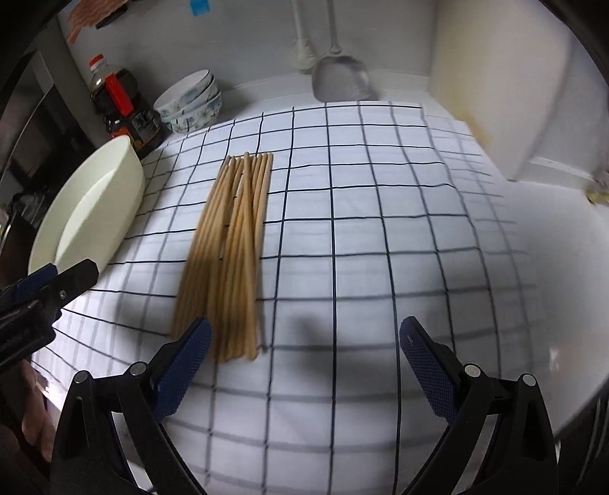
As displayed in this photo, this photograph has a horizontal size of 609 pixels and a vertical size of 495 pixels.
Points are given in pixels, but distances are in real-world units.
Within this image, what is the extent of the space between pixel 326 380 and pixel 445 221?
17.7cm

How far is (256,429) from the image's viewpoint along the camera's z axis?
136 mm

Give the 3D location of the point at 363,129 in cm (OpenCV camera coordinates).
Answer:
(7.6, -17.2, 26.8)

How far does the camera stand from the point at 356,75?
0.270m

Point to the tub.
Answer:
(99, 206)

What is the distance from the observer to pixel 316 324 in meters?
0.172

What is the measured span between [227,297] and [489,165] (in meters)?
0.357

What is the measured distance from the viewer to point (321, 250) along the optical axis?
0.201m

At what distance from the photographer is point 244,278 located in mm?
196

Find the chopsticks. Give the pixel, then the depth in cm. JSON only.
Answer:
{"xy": [232, 251], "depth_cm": 21.0}

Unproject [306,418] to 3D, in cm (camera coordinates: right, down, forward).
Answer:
(0.1, 11.1, 13.7)

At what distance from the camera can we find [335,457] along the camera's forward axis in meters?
0.119

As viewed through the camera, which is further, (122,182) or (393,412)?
(122,182)

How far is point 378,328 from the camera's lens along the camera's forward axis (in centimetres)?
16.4

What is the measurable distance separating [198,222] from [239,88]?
1.010ft

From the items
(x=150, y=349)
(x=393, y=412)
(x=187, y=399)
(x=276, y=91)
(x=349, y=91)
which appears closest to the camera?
(x=393, y=412)

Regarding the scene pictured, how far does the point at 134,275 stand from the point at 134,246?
0.148 feet

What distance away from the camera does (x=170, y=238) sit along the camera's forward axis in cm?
23.4

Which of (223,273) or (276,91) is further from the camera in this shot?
(276,91)
